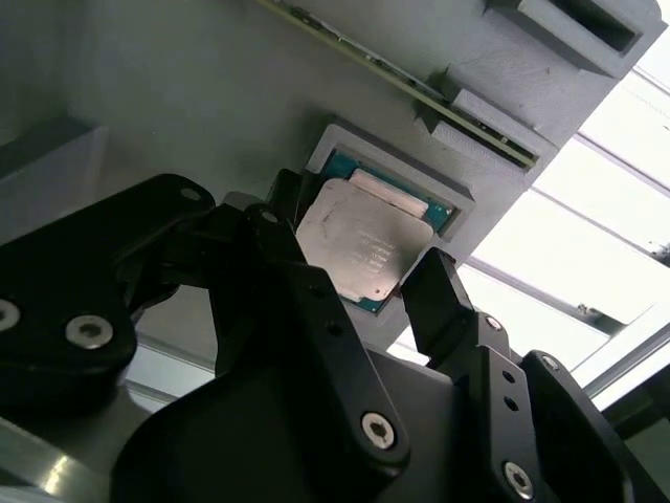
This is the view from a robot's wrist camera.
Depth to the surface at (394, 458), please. The depth is 6.0 cm.
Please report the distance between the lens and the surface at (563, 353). The depth is 20.0 cm.
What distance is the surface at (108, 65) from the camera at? Looks like 13.3 cm.
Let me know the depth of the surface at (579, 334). I'd say 19.4 cm.
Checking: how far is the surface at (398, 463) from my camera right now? That's 6.0 cm.
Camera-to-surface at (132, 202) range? Around 9.3 cm.
